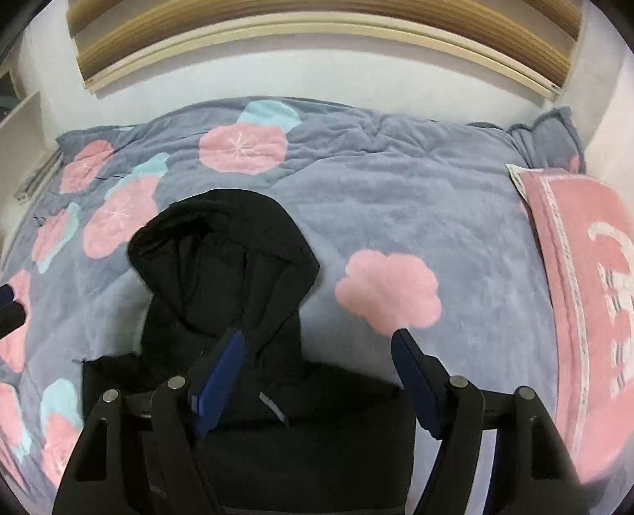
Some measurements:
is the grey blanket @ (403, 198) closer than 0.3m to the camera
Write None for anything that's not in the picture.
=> No
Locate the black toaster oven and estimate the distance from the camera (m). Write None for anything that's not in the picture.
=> None
